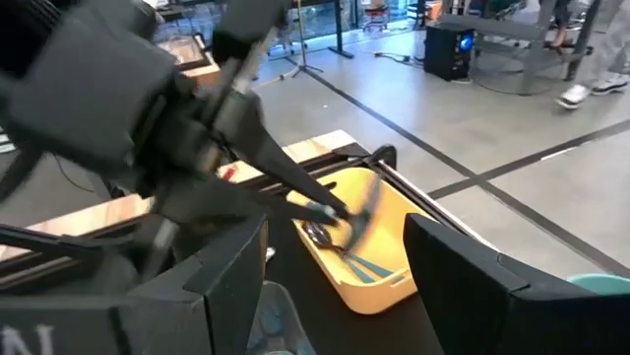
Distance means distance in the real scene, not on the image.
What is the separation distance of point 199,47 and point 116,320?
1.876 meters

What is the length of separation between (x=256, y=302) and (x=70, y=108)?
0.092 metres

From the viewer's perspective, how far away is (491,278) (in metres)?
0.064

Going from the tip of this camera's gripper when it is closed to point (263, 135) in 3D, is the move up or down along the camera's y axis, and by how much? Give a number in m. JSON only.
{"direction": "up", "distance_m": 0.039}

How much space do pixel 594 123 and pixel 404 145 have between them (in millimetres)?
1361

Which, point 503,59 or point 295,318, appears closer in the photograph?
point 295,318

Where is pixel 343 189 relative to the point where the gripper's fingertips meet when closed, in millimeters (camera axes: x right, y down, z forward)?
(38, 5, 409)

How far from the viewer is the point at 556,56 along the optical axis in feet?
9.640

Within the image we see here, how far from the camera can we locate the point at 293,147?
2.492 feet

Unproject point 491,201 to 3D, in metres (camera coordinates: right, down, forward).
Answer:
(0.972, 0.145, 1.730)

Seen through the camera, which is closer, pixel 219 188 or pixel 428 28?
pixel 219 188

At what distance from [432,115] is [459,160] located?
695 mm

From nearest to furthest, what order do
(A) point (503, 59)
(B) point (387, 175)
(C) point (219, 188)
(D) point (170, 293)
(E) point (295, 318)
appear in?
1. (D) point (170, 293)
2. (C) point (219, 188)
3. (E) point (295, 318)
4. (B) point (387, 175)
5. (A) point (503, 59)

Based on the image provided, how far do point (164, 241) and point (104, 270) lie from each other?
2.8 cm

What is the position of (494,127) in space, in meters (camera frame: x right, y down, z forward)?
(1.361, -0.353, 2.383)

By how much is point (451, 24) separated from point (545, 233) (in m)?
2.501

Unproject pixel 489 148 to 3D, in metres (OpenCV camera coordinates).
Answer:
(1.202, -0.180, 2.165)

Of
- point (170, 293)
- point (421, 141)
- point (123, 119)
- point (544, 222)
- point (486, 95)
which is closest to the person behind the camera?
point (170, 293)

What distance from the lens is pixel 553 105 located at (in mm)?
2560

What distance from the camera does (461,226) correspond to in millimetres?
471

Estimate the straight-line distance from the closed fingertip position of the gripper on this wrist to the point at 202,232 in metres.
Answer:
0.084

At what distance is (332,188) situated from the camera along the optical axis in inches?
20.22

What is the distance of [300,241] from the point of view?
0.507 m

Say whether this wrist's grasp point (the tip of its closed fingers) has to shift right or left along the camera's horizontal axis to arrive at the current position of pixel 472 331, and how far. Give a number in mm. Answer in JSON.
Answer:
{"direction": "right", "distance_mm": 25}

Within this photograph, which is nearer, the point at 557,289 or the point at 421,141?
the point at 557,289

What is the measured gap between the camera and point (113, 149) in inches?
4.55

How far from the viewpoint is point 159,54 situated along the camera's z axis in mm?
116
